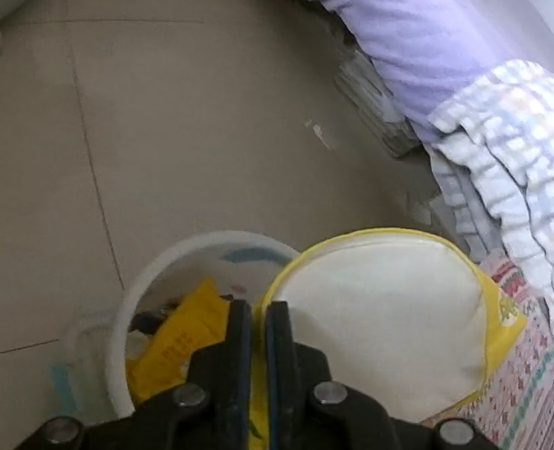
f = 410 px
Prompt: Can you tell if the point at <426, 133> is closer to the camera than the point at <230, 410>? Reply YES or NO.
Response: NO

Prompt: Which has the larger distance to the camera, the point at <198, 417> or the point at <47, 384>?
Response: The point at <47, 384>

Prompt: How far is the point at <503, 35> from me, looking through this camera, in centimeters? A rough figure will do.
Response: Around 61 cm

Prompt: what is distance of the point at <506, 443> to the camera
[centimeters] A rough figure will do.
Response: Around 35 cm

Prompt: Find the distance between the point at <508, 444> and the camera. [centimeters] A rough figure will do.
Response: Around 35 cm

